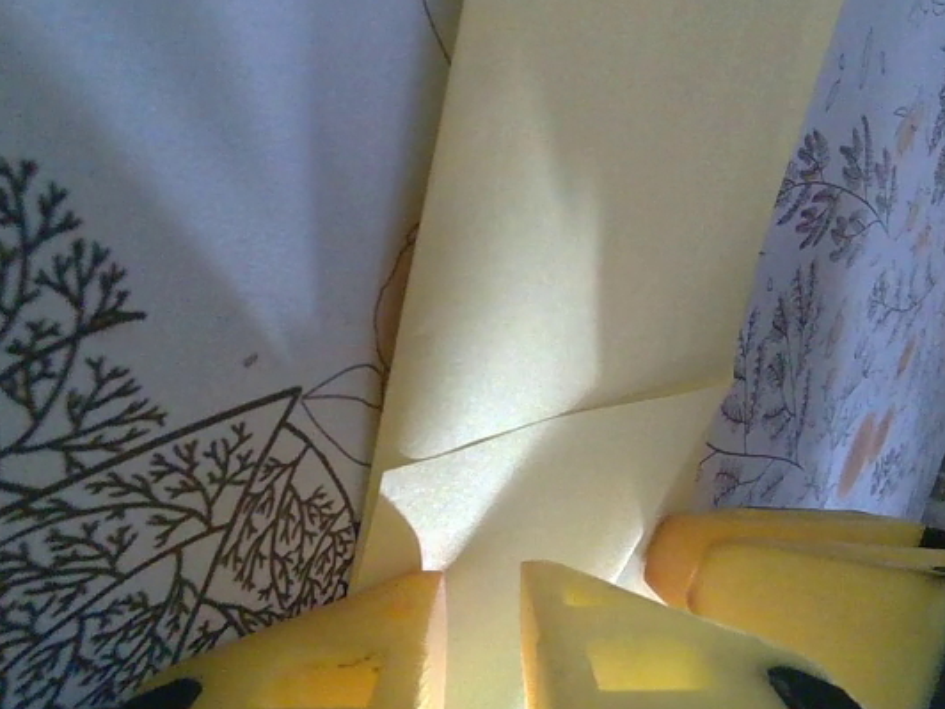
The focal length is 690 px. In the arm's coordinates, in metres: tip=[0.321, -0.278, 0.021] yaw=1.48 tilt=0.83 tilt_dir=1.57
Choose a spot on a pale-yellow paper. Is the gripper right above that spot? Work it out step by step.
Pale-yellow paper: pixel (635, 68)
Where the gripper would land: (454, 581)
Offset right in the picture ~ 0.034 m
Offset up in the picture ~ 0.065 m
Picture right, in the arm's axes = (cos(yaw), sin(yaw)) = (cos(1.48), sin(1.48)) = (0.091, 0.996)
Picture up, in the arm's axes = (-sin(yaw), cos(yaw)) = (-0.996, 0.091)
Move = offset right * picture right + offset up * picture up = 0.034 * (0.091, 0.996) + 0.065 * (-0.996, 0.091) = (-0.062, 0.040) m
Target = tip + move = (0.321, -0.278) + (-0.062, 0.040) = (0.259, -0.238) m
Distance to move = sqrt((-0.062)**2 + 0.040**2) = 0.074 m
Lined up (within 0.02 m)? 0.074 >= 0.02, so no
